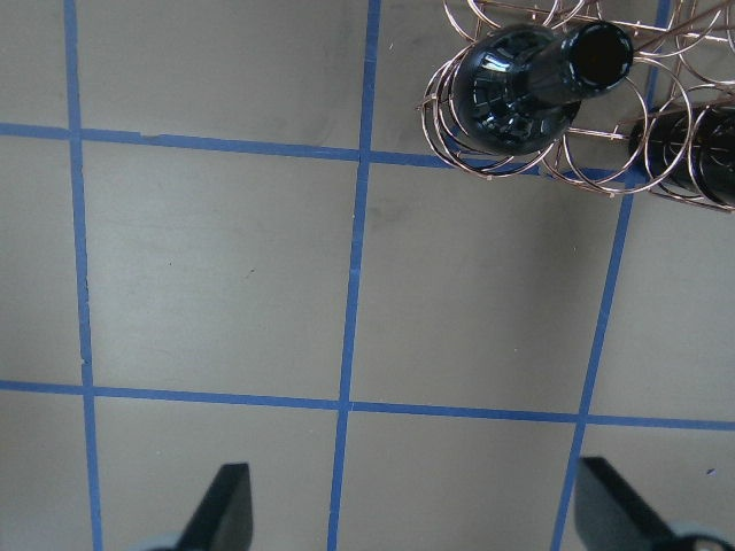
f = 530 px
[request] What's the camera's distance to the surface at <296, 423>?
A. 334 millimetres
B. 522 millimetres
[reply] B. 522 millimetres
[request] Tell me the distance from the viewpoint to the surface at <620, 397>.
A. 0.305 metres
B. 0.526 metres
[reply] B. 0.526 metres
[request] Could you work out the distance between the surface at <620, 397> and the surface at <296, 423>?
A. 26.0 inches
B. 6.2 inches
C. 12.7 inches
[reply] C. 12.7 inches
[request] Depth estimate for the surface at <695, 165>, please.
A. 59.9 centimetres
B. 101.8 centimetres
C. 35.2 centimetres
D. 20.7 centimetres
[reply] C. 35.2 centimetres
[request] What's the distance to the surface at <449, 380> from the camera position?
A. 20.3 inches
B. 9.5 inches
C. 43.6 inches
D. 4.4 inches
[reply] A. 20.3 inches
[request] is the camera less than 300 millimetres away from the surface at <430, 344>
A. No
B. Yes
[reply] A. No
